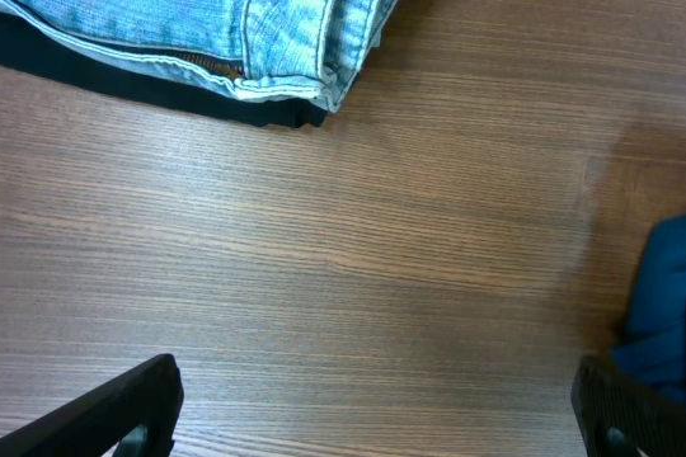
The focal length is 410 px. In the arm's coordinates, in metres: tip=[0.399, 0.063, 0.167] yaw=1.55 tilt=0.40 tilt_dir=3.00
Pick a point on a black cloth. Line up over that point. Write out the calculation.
Black cloth: at (12, 45)
Spot straight below the gripper: (365, 264)
Error right in the image ~ -0.205 m
Error up in the image ~ 0.131 m
Image right, in the arm's axes = (cos(yaw), sin(yaw)) = (cos(1.55), sin(1.55)) = (0.021, 1.000)
Image up, in the arm's axes = (-sin(yaw), cos(yaw)) = (-1.000, 0.021)
Move = error right * image right + error up * image up = -0.205 * (0.021, 1.000) + 0.131 * (-1.000, 0.021) = (-0.135, -0.202) m
Goal = tip + move = (0.399, 0.063) + (-0.135, -0.202) = (0.264, -0.139) m
Length of the move = sqrt((-0.135)**2 + (-0.202)**2) = 0.243 m
Lined up to begin with (within 0.02 m)? 0.243 >= 0.02, so no
